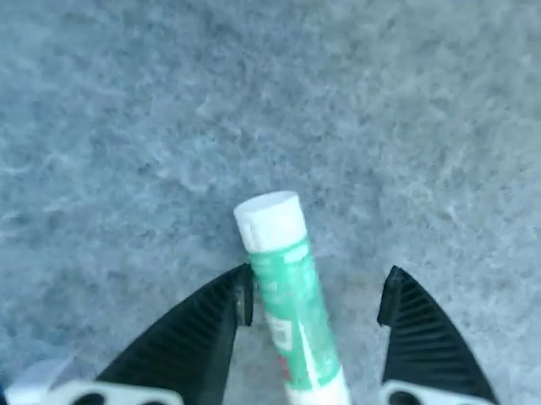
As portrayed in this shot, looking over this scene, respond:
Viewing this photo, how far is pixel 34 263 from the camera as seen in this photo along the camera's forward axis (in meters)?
0.126

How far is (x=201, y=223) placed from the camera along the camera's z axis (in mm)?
123

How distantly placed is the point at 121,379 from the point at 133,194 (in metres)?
0.059

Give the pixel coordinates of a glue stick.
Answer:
(287, 270)

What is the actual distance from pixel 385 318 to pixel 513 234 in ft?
0.185

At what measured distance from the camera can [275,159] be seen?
119 millimetres

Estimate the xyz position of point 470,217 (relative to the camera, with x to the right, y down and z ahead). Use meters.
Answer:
(0.062, 0.005, 0.126)

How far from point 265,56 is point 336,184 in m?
0.044

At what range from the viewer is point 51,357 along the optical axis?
0.443 ft

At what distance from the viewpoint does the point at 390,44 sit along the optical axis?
0.112 m

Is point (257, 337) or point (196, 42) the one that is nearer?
point (196, 42)

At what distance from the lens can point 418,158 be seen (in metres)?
0.120

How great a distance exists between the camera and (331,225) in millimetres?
125

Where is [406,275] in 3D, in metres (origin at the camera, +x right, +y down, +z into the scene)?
(0.038, 0.022, 0.115)

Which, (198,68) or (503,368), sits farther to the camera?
(503,368)

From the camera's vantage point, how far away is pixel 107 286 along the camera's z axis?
0.421 ft

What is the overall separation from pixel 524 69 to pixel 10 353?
0.194 metres
